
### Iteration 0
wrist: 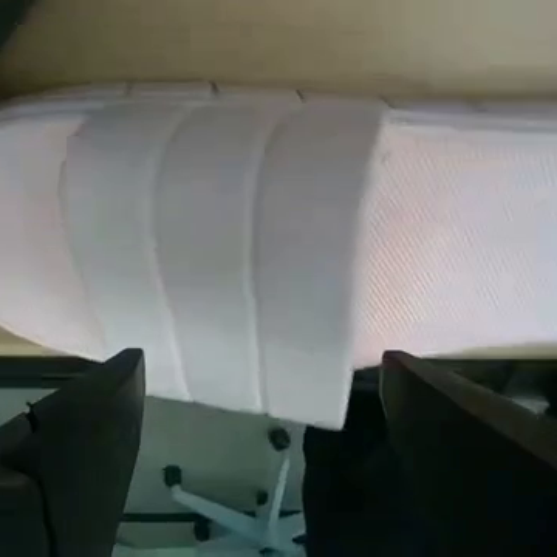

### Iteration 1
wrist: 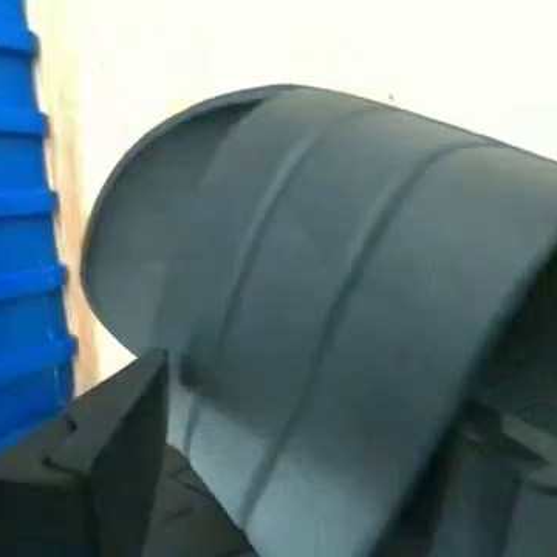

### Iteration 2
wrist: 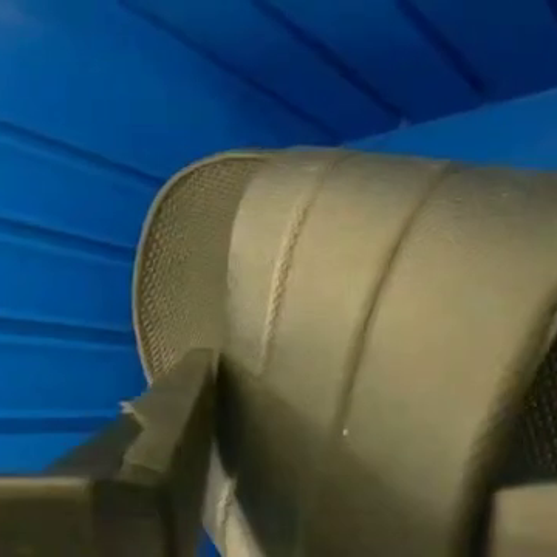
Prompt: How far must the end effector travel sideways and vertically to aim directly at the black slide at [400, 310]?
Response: 1.5 centimetres to the right, then 2.8 centimetres up

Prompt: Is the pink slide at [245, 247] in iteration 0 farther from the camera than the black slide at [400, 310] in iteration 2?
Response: yes

